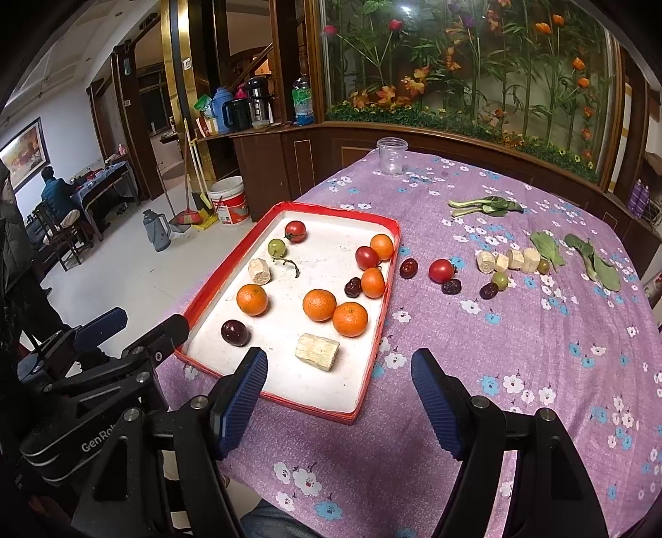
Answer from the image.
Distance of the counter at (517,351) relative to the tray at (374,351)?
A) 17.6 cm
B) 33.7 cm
A)
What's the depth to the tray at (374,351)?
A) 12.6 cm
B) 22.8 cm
B)
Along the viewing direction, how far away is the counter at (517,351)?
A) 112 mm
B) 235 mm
B)
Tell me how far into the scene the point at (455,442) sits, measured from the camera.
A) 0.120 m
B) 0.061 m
B)
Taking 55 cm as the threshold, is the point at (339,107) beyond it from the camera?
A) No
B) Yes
B)
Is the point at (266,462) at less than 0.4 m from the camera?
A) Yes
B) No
A)
